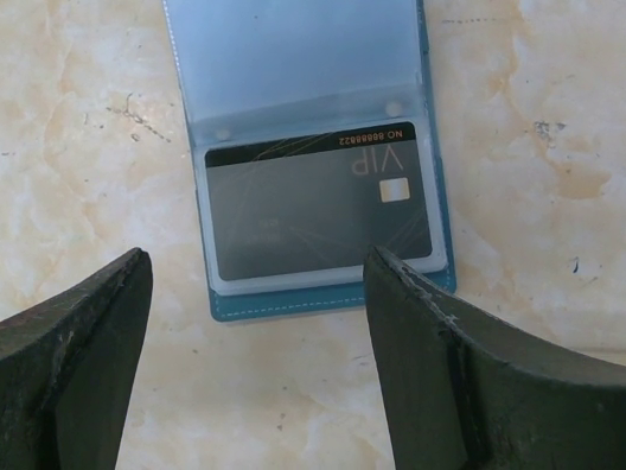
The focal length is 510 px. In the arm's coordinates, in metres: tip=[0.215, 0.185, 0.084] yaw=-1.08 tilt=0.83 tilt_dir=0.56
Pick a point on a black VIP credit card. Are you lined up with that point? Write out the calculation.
Black VIP credit card: at (317, 196)
Going straight down, the gripper lands at: (270, 234)
Gap right in the image ≈ 0.018 m
Gap up in the image ≈ 0.015 m
Image right, in the arm's axes = (cos(yaw), sin(yaw)) = (cos(-1.08), sin(-1.08)) = (0.471, -0.882)
Image up, in the arm's axes = (-sin(yaw), cos(yaw)) = (0.882, 0.471)
Move = gap right * image right + gap up * image up = 0.018 * (0.471, -0.882) + 0.015 * (0.882, 0.471) = (0.022, -0.009) m
Goal = tip + move = (0.215, 0.185) + (0.022, -0.009) = (0.237, 0.176) m
Distance to move = sqrt(0.022^2 + (-0.009)^2) = 0.024 m
Lined up (within 0.02 m)? 0.024 >= 0.02, so no
